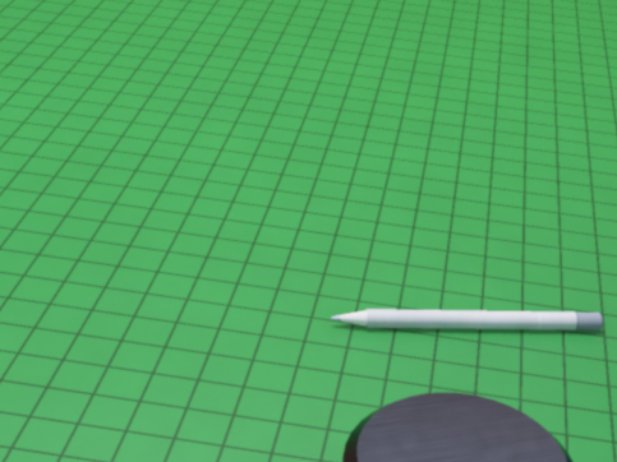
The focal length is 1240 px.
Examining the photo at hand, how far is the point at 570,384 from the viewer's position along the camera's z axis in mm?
607

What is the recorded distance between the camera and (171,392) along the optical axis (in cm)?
58.2

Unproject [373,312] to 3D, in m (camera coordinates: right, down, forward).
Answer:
(0.033, 0.041, 0.635)

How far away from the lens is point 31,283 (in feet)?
2.14

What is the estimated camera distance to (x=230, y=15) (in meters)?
1.01

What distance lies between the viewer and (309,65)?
93.4 centimetres

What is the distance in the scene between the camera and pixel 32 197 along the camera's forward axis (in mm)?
731

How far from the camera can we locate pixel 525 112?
88.8cm

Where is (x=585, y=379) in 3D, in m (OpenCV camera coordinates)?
(0.137, 0.074, 0.612)

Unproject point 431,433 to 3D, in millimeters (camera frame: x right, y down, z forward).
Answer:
(39, 64, 395)

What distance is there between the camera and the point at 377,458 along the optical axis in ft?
1.25

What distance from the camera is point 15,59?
90.3cm
